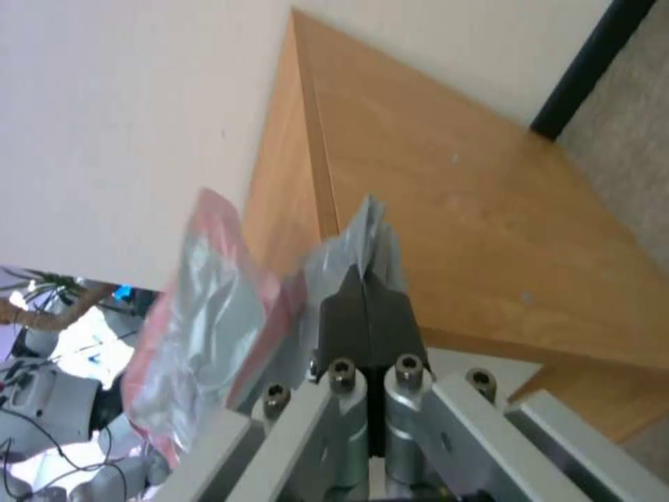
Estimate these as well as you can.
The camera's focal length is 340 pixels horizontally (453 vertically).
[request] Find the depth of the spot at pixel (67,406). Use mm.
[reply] I'd say 1377 mm.
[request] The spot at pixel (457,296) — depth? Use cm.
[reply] Close to 23.1 cm.
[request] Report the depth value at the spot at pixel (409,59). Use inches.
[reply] Roughly 18.8 in.
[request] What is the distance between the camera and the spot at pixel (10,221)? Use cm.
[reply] I'd say 49.1 cm.
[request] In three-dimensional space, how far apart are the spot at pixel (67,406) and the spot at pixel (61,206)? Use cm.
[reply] About 124.7 cm.
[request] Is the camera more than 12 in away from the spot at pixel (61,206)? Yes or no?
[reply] yes
